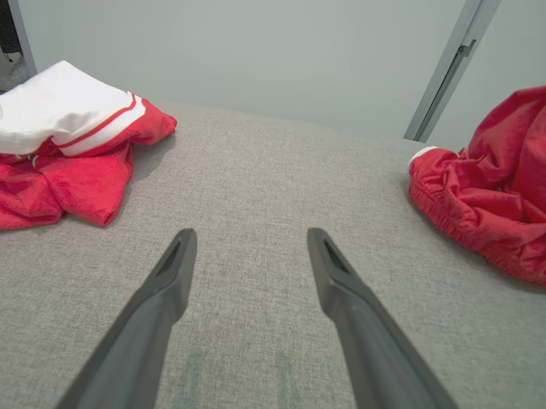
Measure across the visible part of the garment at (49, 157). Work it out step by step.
True size ≈ 13.9 cm
Opposite edges: (1, 229), (101, 82)
Size in pixels = sqrt((101 - 1)^2 + (229 - 82)^2) = 178 px
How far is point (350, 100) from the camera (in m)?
0.663
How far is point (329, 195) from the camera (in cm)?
25.6
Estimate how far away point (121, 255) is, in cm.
18.1
